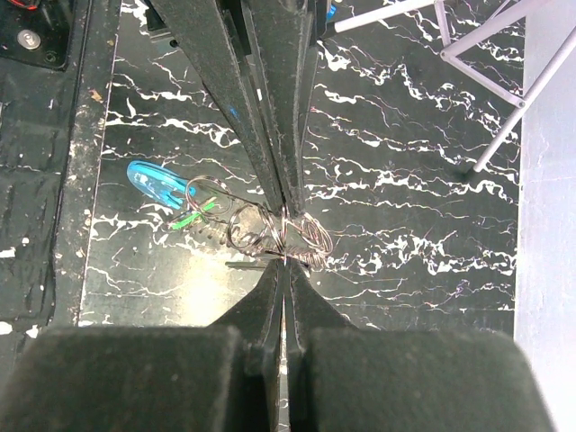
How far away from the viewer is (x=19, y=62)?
0.372 metres

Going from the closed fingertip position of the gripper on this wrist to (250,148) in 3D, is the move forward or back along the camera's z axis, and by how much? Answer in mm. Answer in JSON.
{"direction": "back", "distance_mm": 24}

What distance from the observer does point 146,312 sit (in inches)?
16.10

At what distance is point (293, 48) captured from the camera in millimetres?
107

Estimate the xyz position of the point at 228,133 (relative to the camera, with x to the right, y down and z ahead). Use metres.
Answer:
(-0.078, -0.111, 0.455)

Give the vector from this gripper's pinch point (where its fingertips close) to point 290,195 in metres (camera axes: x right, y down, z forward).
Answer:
(0.002, -0.029, -0.014)

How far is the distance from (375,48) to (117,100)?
0.387m

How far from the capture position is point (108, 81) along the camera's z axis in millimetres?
409

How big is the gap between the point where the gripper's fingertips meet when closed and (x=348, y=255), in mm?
378

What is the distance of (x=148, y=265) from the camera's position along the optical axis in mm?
412

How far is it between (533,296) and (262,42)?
71.4 centimetres

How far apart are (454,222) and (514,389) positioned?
0.625 metres

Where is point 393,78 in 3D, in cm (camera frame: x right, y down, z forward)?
(16.8, -22.5, 56.0)

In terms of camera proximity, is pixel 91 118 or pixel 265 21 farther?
pixel 91 118

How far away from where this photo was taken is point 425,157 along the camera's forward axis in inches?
22.77

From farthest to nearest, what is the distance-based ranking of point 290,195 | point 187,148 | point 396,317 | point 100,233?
point 396,317, point 187,148, point 100,233, point 290,195

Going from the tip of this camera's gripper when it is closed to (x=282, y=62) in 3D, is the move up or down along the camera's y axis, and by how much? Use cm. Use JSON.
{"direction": "up", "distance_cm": 6.8}

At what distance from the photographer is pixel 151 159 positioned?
0.418m

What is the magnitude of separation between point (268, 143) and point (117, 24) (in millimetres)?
407

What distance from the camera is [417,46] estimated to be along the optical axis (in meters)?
0.582

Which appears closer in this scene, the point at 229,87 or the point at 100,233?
the point at 229,87

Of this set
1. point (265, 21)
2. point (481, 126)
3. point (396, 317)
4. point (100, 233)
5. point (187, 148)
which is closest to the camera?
point (265, 21)

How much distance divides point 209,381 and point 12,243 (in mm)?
438

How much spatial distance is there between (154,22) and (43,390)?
0.159 m

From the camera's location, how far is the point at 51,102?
15.16 inches

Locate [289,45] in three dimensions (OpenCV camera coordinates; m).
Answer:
(0.000, -0.053, 0.106)
